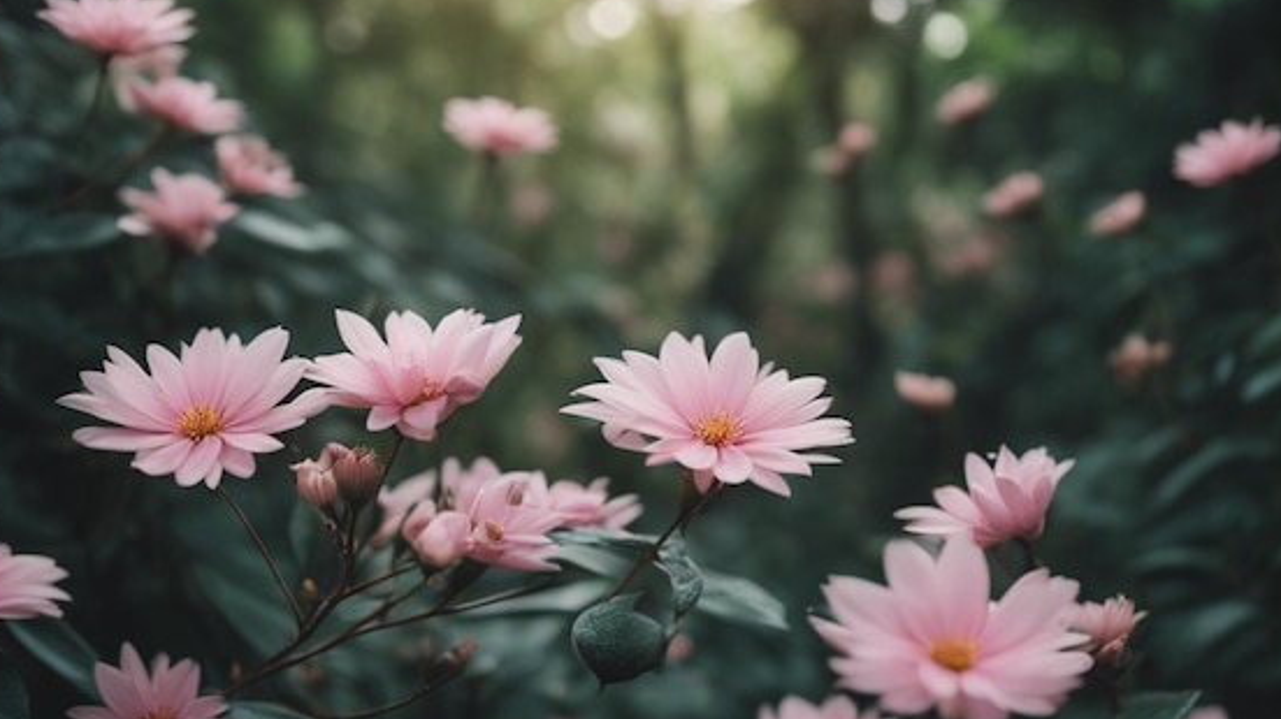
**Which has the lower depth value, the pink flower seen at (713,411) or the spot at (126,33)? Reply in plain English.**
The pink flower seen at (713,411) is the nearer one.

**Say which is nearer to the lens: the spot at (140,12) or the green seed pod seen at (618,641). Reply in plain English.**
The green seed pod seen at (618,641).

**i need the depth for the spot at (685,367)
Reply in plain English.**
About 347 millimetres from the camera.

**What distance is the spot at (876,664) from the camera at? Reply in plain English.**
That's 282 millimetres.

